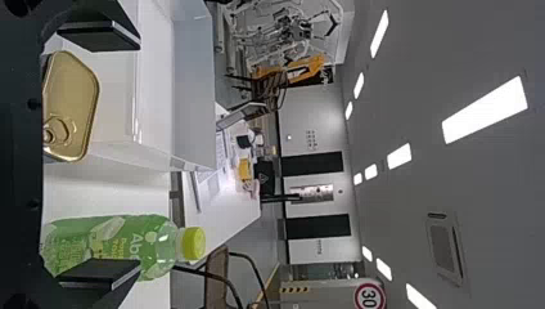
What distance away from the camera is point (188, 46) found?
22.45 inches

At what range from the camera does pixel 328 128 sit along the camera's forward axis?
7146mm

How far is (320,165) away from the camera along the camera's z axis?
22.705 ft

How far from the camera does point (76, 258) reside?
0.796 feet

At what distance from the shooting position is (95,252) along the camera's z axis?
24.4 centimetres

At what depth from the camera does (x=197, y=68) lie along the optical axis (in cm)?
55.9

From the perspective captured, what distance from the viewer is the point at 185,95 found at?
55.4 cm

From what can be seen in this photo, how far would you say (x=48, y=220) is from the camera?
277 mm

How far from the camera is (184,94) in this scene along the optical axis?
0.55 metres
